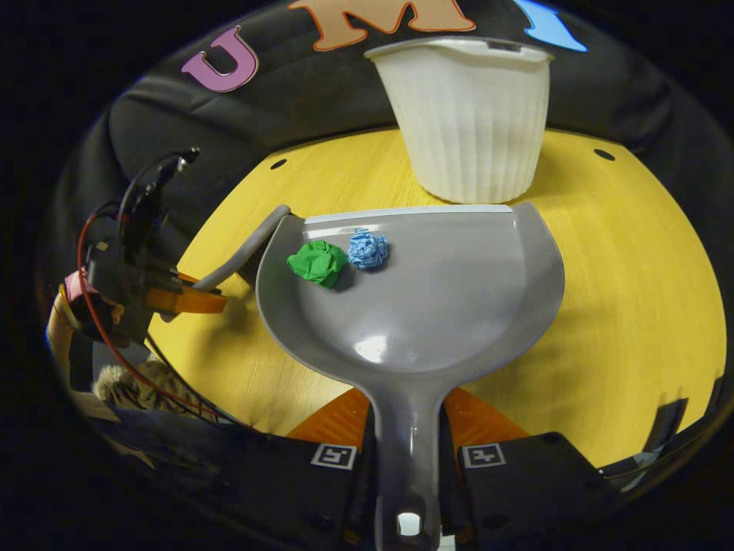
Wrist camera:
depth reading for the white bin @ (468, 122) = 6.3 inches.
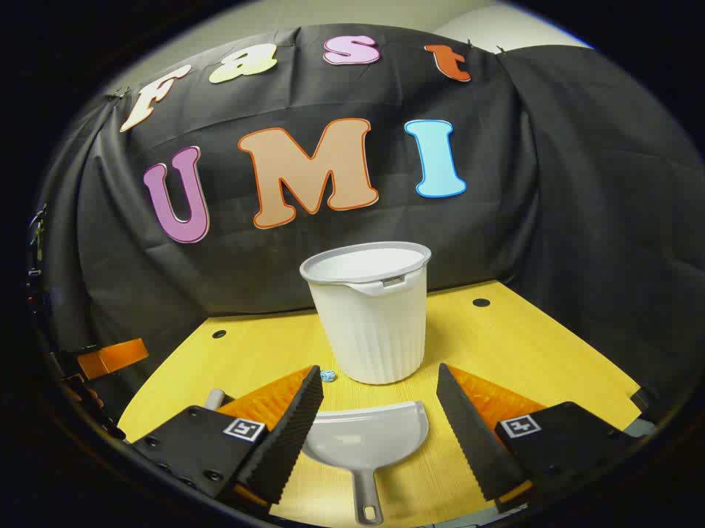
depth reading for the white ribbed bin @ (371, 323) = 12.3 inches.
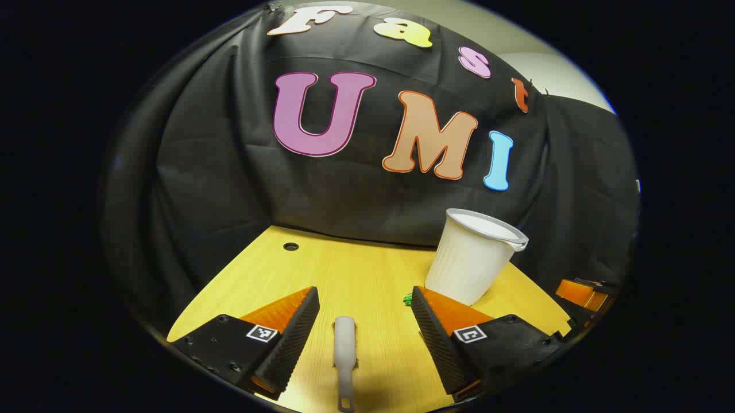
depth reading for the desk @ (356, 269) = 20.7 inches.
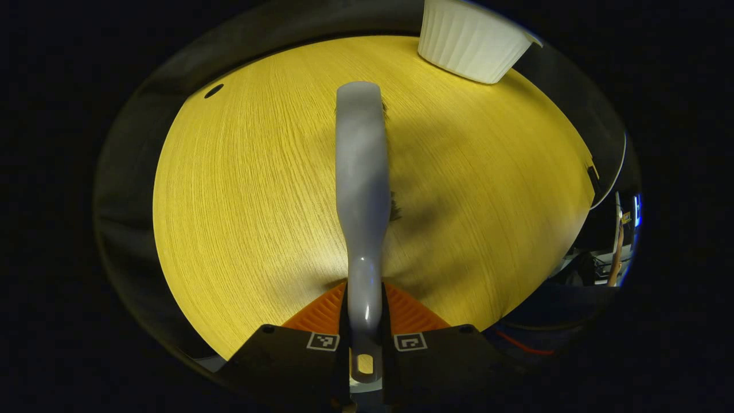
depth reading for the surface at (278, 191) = 5.6 inches.
